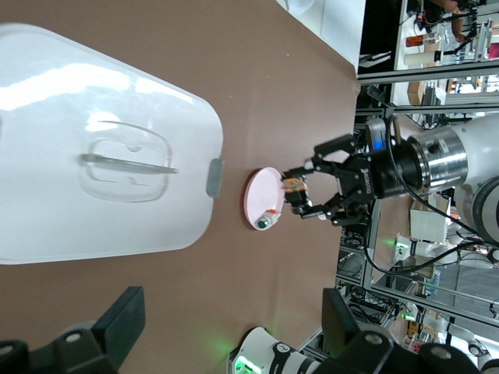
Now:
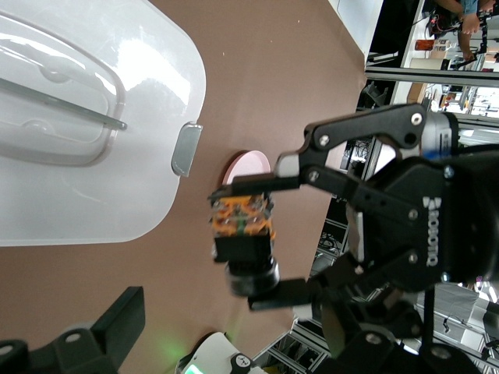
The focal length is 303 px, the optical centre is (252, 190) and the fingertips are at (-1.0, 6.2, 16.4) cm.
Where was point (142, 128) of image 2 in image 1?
[184, 169]
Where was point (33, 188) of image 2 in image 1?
[128, 217]
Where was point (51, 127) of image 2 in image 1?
[135, 179]
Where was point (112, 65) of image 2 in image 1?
[163, 133]
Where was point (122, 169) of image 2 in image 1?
[176, 199]
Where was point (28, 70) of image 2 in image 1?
[119, 148]
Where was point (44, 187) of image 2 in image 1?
[133, 216]
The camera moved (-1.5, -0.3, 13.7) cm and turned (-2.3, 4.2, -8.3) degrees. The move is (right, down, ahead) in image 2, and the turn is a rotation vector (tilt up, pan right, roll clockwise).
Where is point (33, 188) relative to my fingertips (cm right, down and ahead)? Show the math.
In image 1: (128, 217)
Lens distortion: small
Without the rotation = (128, 217) rotated by (2.3, -4.2, 8.3) degrees = (100, 185)
Shift in x = 100 - 33 = 67 px
Pixels from centre = 100 - 252 = -152 px
Depth = (focal length · move right - pixels from centre · move ahead) / shift = (303 · (-1.5) - (-152) · 13.7) / 67 = (-454.5 - (-2082.4)) / 67 = 1627.9 / 67 = 24.3 cm
Right of the camera ≈ -17.8 cm
Down from the camera ≈ -0.2 cm
From the fingertips = (right, down, depth) - fingertips = (-17.8, -0.2, 24.3) - (-1.0, 6.2, 16.4) = (-16.8, -6.4, 7.9) cm
Would the fingertips close on that exact spot? no
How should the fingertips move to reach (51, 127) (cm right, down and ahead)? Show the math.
In image 1: (135, 179)
Lens distortion: small
Without the rotation = (135, 179) rotated by (2.3, -4.2, 8.3) degrees = (112, 147)
Shift in x = 112 - 51 = 61 px
Pixels from centre = 112 - 252 = -140 px
Depth = (focal length · move right - pixels from centre · move ahead) / shift = (303 · (-1.5) - (-140) · 13.7) / 61 = (-454.5 - (-1918)) / 61 = 1463.5 / 61 = 24.0 cm
Right of the camera = (x - centre x) · depth / focal length = (51 - 252) · 24.0 / 303 = -15.9 cm
Down from the camera = (y - centre y) · depth / focal length = (127 - 190) · 24.0 / 303 = -5.0 cm
From the fingertips = (right, down, depth) - fingertips = (-15.9, -5.0, 24.0) - (-1.0, 6.2, 16.4) = (-14.9, -11.2, 7.6) cm
Would the fingertips close on that exact spot? no
